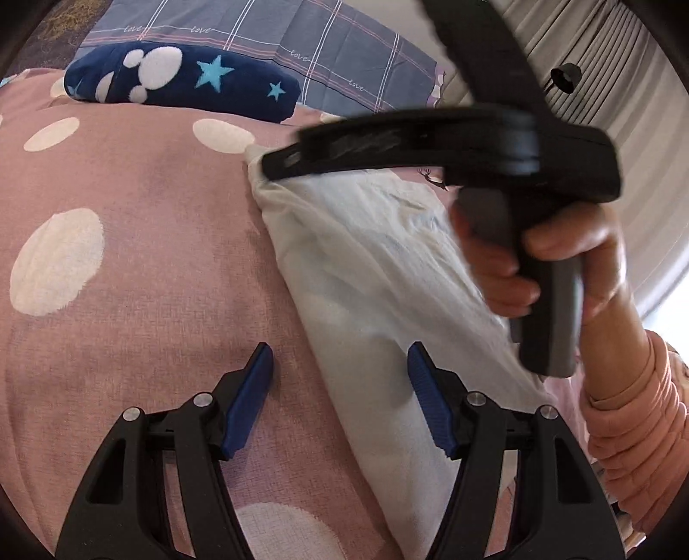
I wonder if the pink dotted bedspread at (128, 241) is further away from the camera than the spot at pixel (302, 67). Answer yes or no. No
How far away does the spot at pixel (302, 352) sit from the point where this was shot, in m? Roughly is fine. 0.12 m, roughly.
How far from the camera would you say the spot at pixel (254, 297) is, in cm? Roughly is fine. I'd estimate 13 cm.
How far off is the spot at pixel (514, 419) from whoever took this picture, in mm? Around 66 mm.
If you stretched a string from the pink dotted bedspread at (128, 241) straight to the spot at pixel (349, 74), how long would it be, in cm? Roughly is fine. About 101 cm apart.
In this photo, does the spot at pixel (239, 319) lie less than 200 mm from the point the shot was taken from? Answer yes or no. Yes
